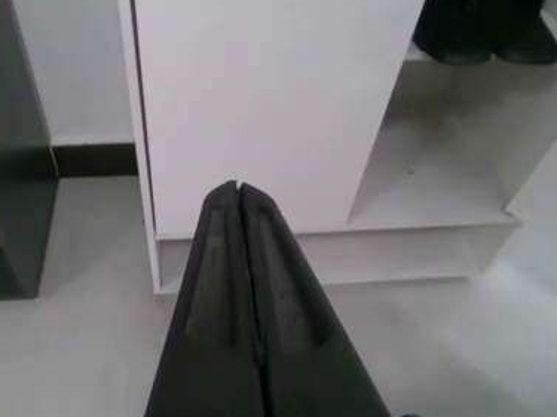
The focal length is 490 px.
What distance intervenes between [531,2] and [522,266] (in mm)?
374

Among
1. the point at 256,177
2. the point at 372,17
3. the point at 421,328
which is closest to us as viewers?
the point at 372,17

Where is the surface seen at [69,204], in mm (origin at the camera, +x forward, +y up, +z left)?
(711, 7, 324)

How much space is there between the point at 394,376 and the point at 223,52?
439 millimetres

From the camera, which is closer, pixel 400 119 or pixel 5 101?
pixel 5 101

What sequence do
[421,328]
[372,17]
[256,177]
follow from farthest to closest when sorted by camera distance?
[421,328]
[256,177]
[372,17]

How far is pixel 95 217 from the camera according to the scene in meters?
0.70

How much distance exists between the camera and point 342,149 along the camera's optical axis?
19.41 inches

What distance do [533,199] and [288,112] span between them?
0.32 metres

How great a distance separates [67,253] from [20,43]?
0.29 metres

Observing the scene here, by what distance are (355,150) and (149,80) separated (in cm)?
21.5

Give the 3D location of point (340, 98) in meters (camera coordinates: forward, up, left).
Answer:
(0.447, 0.097, -0.053)

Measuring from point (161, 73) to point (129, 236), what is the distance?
0.35 m

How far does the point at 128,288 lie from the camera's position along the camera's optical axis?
0.63 meters

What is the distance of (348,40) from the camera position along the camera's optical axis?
1.331ft

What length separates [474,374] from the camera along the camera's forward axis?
24.82 inches

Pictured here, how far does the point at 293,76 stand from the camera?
419mm

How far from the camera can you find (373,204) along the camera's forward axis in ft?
2.01

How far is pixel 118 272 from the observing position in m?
0.64

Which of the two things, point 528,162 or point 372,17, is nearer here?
point 372,17

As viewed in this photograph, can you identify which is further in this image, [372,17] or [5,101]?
[5,101]

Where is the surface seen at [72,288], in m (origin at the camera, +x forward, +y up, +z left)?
(0.615, -0.108, 0.278)

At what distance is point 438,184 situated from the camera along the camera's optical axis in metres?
0.65
